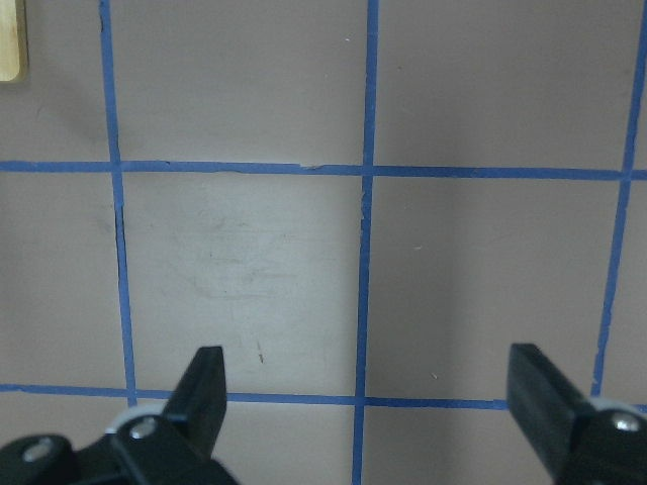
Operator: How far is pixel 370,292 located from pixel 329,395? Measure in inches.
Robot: approx. 4.7 in
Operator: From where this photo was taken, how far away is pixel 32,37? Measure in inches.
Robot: approx. 16.8 in
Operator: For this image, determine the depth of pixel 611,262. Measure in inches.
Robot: approx. 17.8 in
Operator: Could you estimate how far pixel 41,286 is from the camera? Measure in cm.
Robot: approx. 47.5 cm
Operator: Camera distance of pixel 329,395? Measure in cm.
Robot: approx. 49.0 cm
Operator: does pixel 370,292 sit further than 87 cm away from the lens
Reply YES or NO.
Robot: NO
